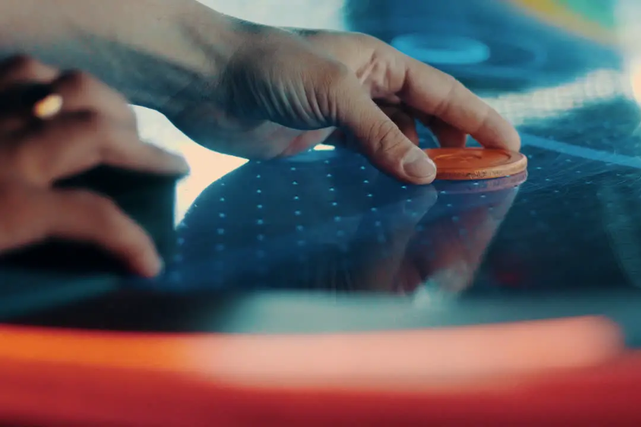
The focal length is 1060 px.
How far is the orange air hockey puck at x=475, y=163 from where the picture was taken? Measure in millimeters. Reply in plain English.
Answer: The range from the camera to the orange air hockey puck at x=475, y=163 is 692mm.
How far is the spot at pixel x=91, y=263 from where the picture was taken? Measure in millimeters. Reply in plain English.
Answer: The range from the camera to the spot at pixel x=91, y=263 is 533mm.
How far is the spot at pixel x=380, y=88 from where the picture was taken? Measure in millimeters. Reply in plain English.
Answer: The range from the camera to the spot at pixel x=380, y=88 is 778mm.
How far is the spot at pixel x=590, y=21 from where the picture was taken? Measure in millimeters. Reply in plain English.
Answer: The range from the camera to the spot at pixel x=590, y=21 is 974mm.
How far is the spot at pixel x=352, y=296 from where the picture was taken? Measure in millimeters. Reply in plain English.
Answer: The range from the camera to the spot at pixel x=352, y=296 is 505mm.
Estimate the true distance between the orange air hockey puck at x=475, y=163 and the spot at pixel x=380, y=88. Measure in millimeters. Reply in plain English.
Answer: Taking depth into account, the orange air hockey puck at x=475, y=163 and the spot at pixel x=380, y=88 are 121mm apart.
